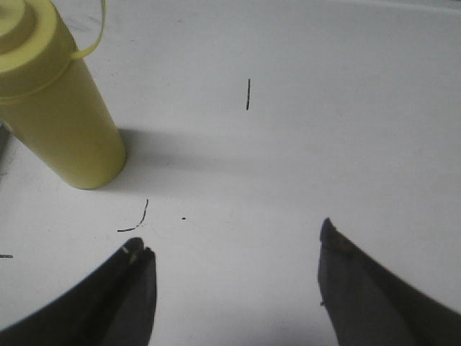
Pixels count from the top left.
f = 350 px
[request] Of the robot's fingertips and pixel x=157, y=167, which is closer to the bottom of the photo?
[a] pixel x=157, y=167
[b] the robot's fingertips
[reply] [b] the robot's fingertips
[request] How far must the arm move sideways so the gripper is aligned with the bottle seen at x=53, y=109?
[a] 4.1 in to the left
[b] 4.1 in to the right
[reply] [a] 4.1 in to the left
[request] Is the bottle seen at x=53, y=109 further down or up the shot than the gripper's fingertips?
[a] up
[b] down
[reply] [a] up
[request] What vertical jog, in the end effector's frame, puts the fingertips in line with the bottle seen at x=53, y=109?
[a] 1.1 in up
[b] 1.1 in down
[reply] [a] 1.1 in up
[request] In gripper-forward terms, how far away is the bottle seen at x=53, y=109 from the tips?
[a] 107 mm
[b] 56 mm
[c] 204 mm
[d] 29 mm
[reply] [a] 107 mm
